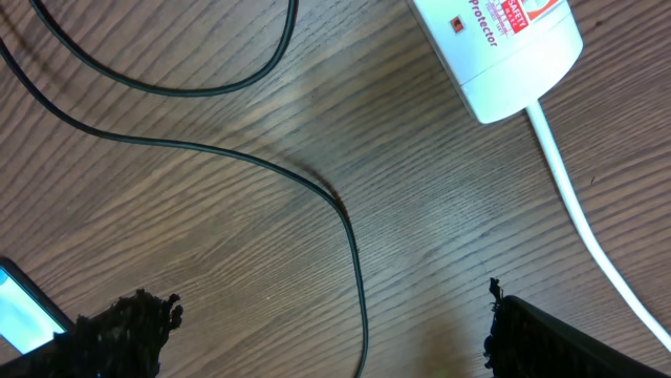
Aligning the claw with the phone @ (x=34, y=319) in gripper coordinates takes 29 cm left and 18 cm down.
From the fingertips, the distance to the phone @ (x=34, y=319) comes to 38 cm.
